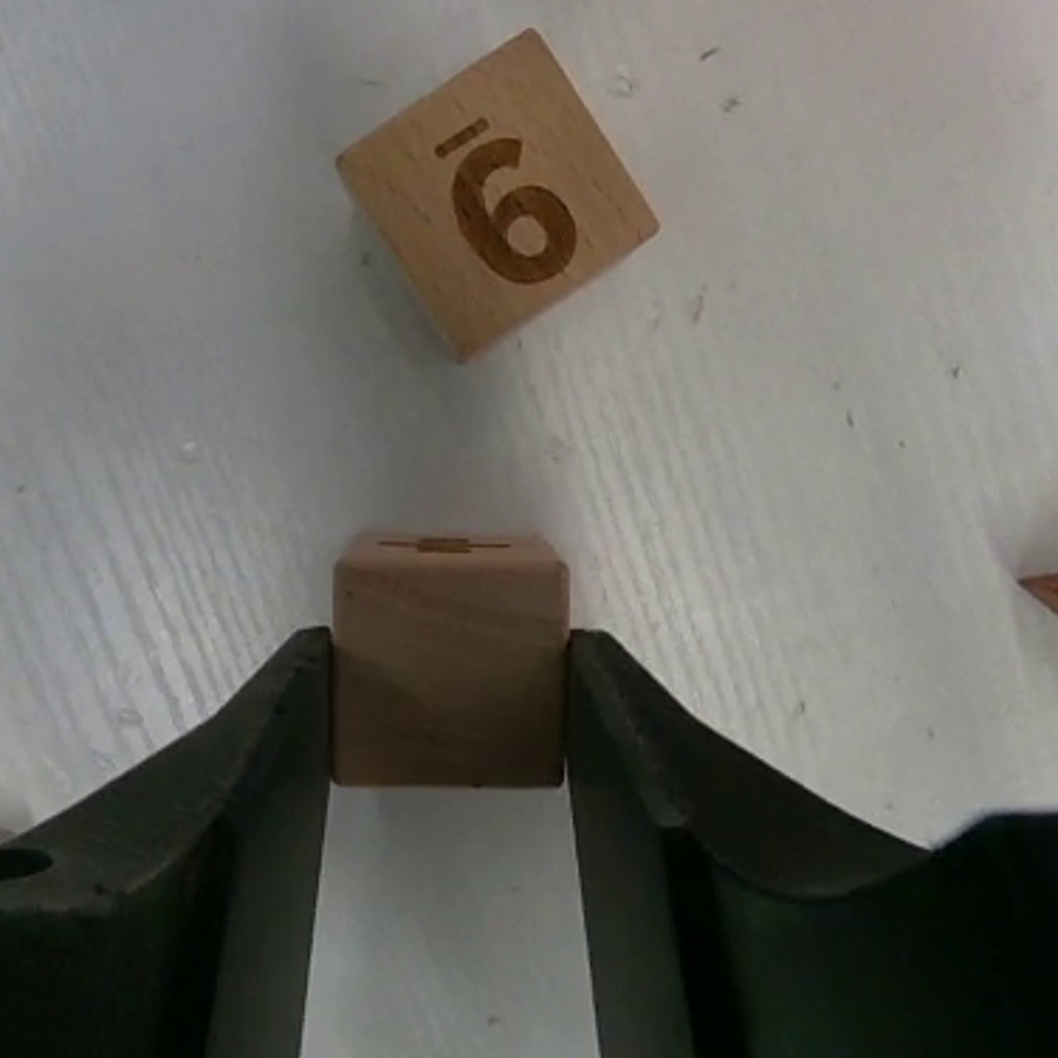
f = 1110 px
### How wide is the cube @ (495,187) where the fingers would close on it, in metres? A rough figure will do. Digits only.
0.03

